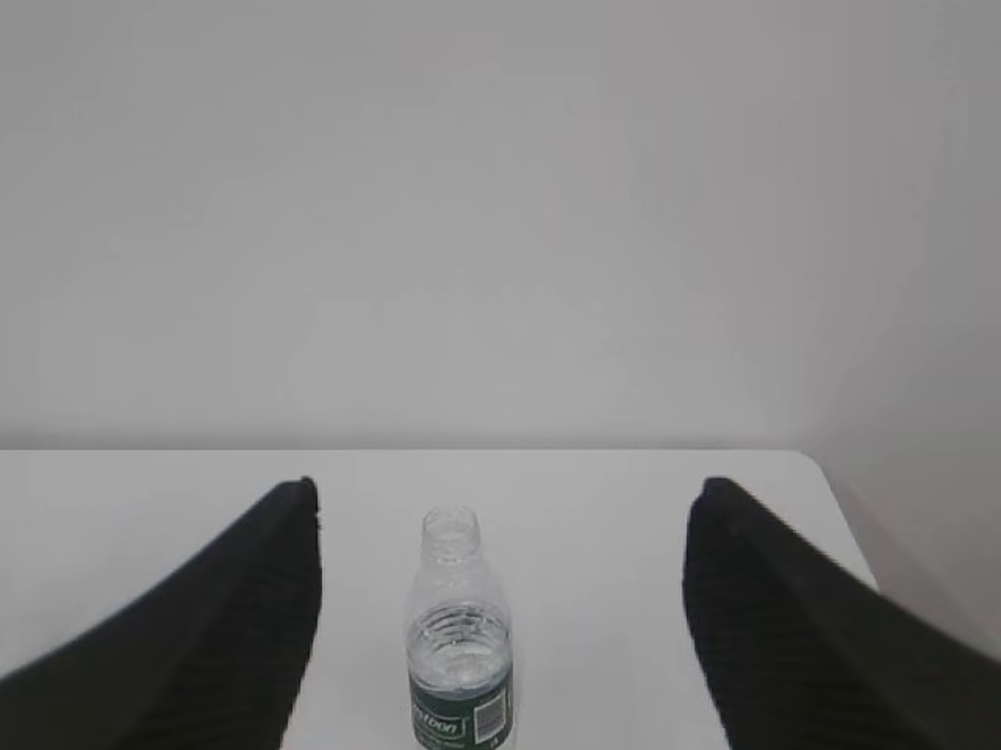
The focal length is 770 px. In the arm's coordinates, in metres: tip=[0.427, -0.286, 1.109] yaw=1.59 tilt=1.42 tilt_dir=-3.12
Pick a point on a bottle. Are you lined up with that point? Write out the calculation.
Bottle: at (457, 641)
Going straight down, the gripper lands: below the image
Gap right in the image ≈ -0.025 m
Gap up in the image ≈ 0.176 m
Image right, in the arm's axes = (cos(yaw), sin(yaw)) = (cos(1.59), sin(1.59)) = (-0.019, 1.000)
Image up, in the arm's axes = (-sin(yaw), cos(yaw)) = (-1.000, -0.019)
Move = gap right * image right + gap up * image up = -0.025 * (-0.019, 1.000) + 0.176 * (-1.000, -0.019) = (-0.176, -0.028) m
New position = tip + move = (0.427, -0.286) + (-0.176, -0.028) = (0.251, -0.314) m
Distance to move = sqrt((-0.176)^2 + (-0.028)^2) = 0.178 m
Lined up (within 0.02 m)? 0.178 >= 0.02, so no
